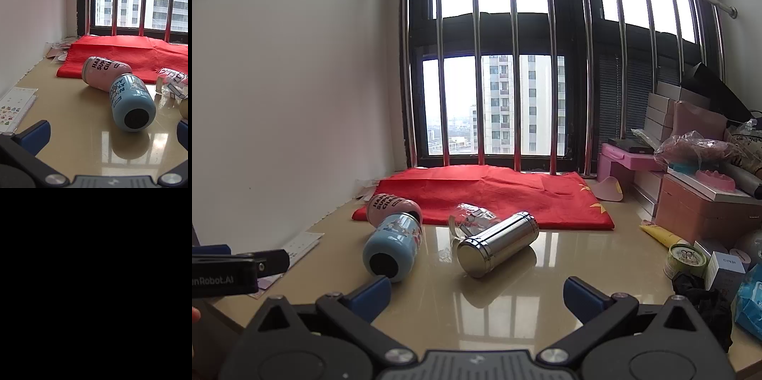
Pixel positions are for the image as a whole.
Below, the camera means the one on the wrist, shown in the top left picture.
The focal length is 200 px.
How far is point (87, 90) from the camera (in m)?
0.518
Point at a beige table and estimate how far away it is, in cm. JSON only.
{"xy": [75, 134], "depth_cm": 35.7}
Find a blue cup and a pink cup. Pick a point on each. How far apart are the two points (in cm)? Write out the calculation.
Blue cup: at (132, 107), depth ~ 33.9 cm
Pink cup: at (103, 72), depth ~ 47.0 cm
Gap in the image plane ~ 8.2 cm
Depth gap = 47.0 - 33.9 = 13.1 cm
Straight-line distance = sqrt(gap in the image plane**2 + depth gap**2) = sqrt(8.2**2 + 13.1**2) = 15.5 cm
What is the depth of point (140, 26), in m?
0.905
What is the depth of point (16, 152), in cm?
7.4
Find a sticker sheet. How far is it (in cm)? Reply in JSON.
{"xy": [9, 111], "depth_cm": 39.7}
